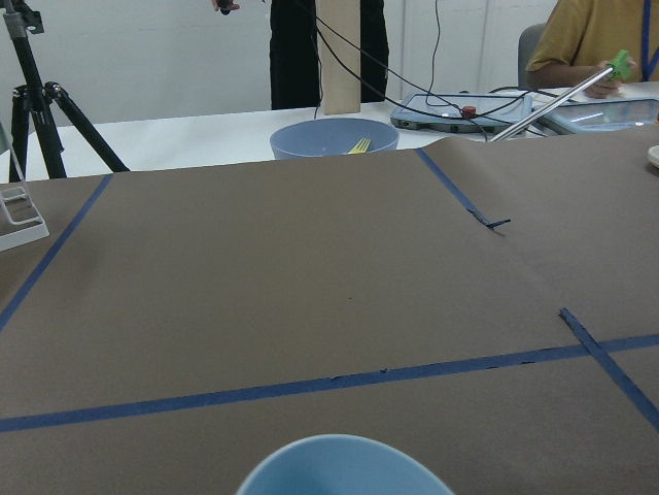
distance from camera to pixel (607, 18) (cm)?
131.7
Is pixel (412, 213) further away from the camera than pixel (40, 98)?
no
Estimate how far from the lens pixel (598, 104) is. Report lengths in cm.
106.3
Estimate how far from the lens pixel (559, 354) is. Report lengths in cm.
30.0
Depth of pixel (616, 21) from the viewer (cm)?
131.1
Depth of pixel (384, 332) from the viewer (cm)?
32.5
